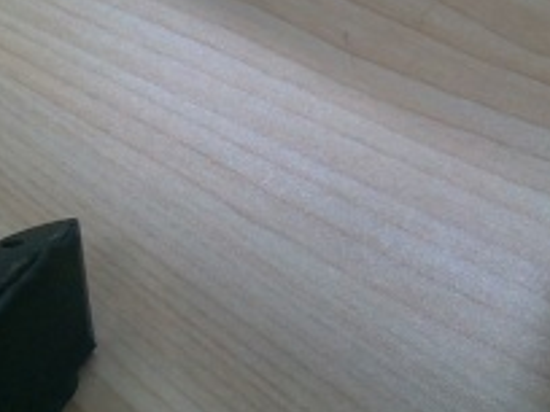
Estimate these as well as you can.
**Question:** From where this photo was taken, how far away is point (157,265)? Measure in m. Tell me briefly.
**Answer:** Point (157,265) appears at a camera distance of 0.106 m.

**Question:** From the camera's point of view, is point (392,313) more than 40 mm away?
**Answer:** yes

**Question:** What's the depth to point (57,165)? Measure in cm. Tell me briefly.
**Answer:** Point (57,165) sits 11.7 cm from the camera.

